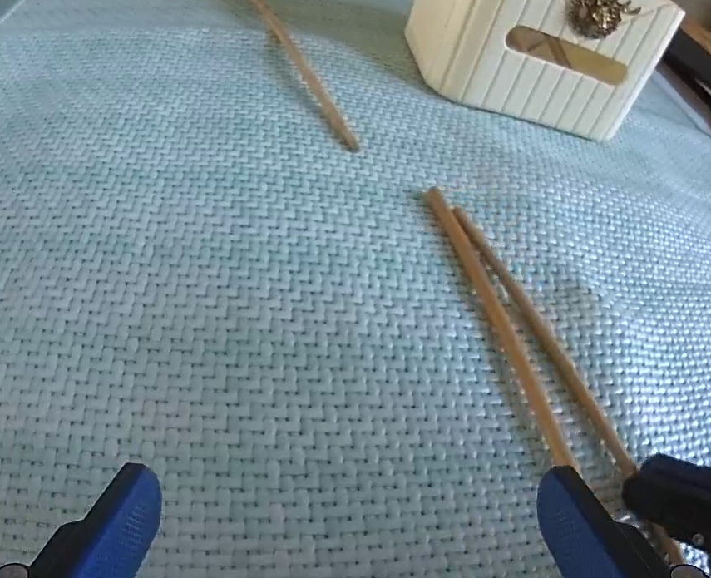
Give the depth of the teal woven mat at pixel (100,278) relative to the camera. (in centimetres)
17.3 centimetres

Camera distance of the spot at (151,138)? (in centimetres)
23.0 centimetres

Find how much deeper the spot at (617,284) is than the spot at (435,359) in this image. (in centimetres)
6.0 centimetres

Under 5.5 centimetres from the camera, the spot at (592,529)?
no

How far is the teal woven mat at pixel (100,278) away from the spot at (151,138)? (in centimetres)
9.0 centimetres

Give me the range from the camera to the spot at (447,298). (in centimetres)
20.6 centimetres

